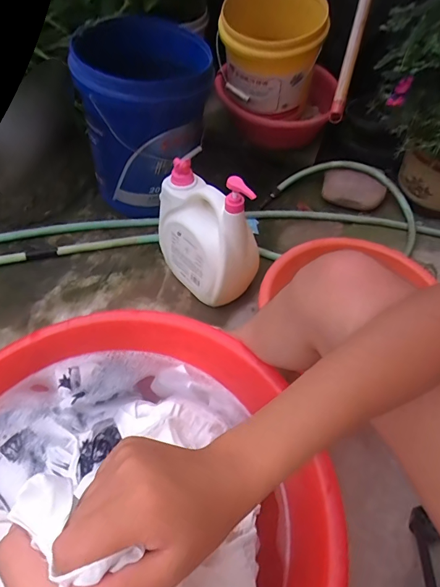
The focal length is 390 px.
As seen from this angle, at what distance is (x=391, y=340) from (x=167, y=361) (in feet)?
1.52

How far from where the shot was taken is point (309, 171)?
3.618 feet

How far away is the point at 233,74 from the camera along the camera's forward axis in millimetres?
1055

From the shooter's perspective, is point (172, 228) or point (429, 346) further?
point (172, 228)

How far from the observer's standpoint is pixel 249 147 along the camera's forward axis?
118.6cm

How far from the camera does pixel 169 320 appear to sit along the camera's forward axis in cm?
63.6

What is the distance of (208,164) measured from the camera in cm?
134.3

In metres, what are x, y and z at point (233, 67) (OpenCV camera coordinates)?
(0.036, -0.614, 1.050)

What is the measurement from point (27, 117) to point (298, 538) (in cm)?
103.2

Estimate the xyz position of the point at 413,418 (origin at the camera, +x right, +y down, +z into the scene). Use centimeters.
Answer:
(17.0, 10.9, 34.0)

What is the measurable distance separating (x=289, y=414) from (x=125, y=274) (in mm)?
749

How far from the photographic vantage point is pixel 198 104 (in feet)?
2.93

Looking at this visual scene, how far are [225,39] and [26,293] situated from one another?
2.639 feet

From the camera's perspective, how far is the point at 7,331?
83.3 cm

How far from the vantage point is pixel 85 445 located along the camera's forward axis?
57.6cm

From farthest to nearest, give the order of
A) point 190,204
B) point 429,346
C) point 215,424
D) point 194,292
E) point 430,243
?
point 430,243 > point 194,292 > point 190,204 > point 215,424 > point 429,346

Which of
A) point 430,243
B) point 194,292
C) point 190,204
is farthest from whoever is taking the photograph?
point 430,243

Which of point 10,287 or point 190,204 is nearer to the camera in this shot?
point 190,204

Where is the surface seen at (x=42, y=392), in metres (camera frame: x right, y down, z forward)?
(-0.286, 0.160, 0.624)

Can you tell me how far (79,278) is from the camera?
93.2 centimetres

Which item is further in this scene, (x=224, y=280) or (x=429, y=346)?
(x=224, y=280)

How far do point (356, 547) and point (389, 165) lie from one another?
3.287 ft

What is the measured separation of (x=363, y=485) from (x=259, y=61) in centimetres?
99.0
